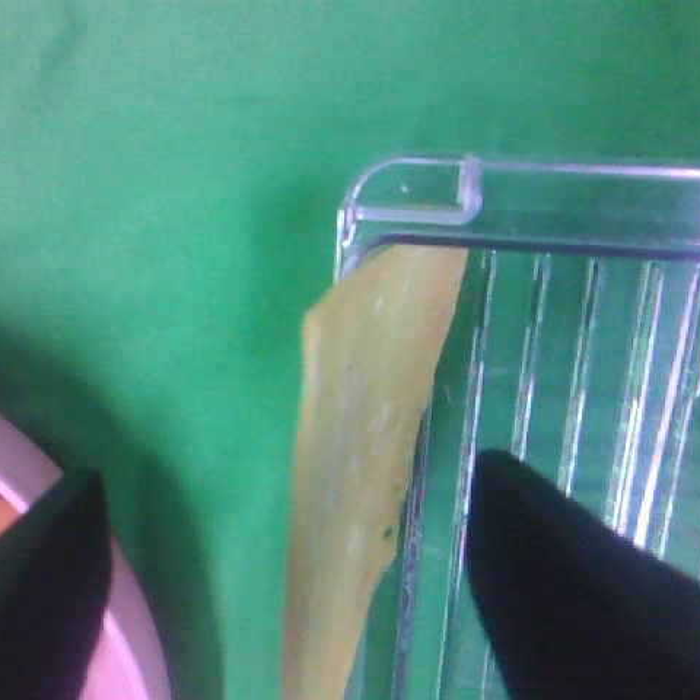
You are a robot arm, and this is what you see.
### What's the left-right separation from the fingertips to the cheese slice at (401, 280) (m)? Reply in plain English.
0.023 m right, approximately.

### How far ahead of the fingertips is the cheese slice at (401, 280), measured along the gripper's pointing direction (m)? Reply in plain English.
About 0.023 m, forward only.

### How big a vertical shift, in the gripper frame, aims the gripper at the cheese slice at (401, 280) (m)? Reply in plain English.
I'd say 0.033 m up.

